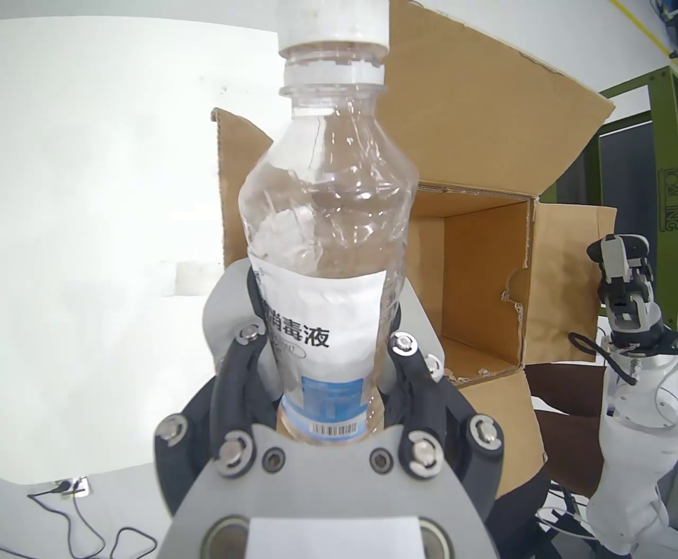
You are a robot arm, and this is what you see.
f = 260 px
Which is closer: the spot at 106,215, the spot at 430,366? spot at 430,366
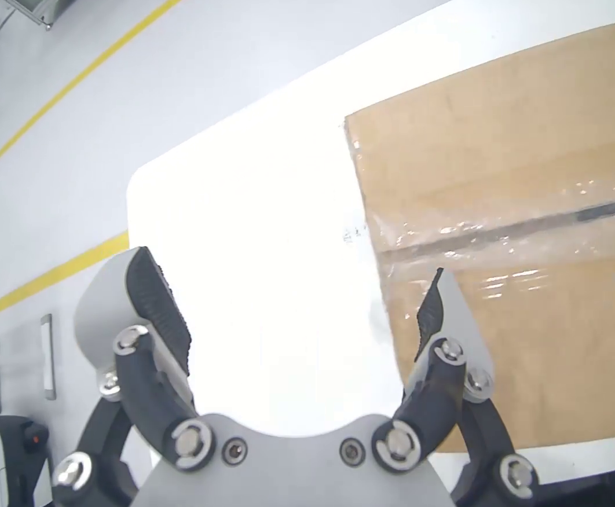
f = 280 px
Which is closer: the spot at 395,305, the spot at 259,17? spot at 395,305
